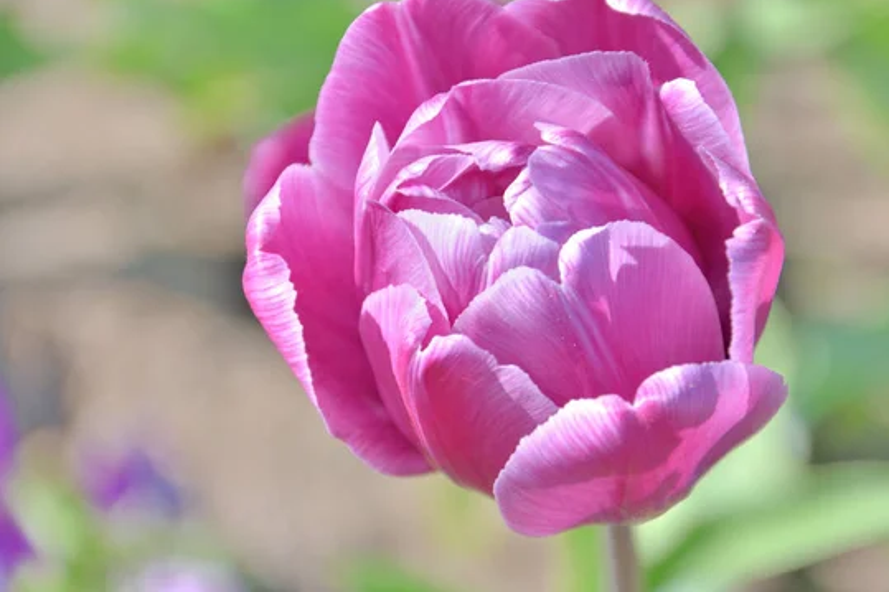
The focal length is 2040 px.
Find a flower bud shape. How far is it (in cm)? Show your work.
Location: (522, 254)
Edge pixels: (353, 27), (695, 482)
Size in pixels = √((695 - 353)² + (482 - 27)²) = 569 px
True size ≈ 7.2 cm
Depth = focal length × true size / size in pixels = 2040 × 7.2 / 569 = 25.8 cm
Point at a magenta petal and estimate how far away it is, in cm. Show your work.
Location: (320, 314)
Edge pixels: (274, 188), (386, 472)
Size in pixels = √((386 - 274)² + (472 - 188)²) = 305 px
True size ≈ 4.0 cm
Depth = focal length × true size / size in pixels = 2040 × 4.0 / 305 = 26.8 cm
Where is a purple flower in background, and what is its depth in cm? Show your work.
Location: (127, 483)
Edge pixels: (79, 470), (180, 497)
Size in pixels = √((180 - 79)² + (497 - 470)²) = 105 px
True size ≈ 2.9 cm
Depth = focal length × true size / size in pixels = 2040 × 2.9 / 105 = 56.3 cm
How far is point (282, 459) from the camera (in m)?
0.73
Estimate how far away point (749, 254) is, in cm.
25.0
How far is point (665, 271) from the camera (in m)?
0.25
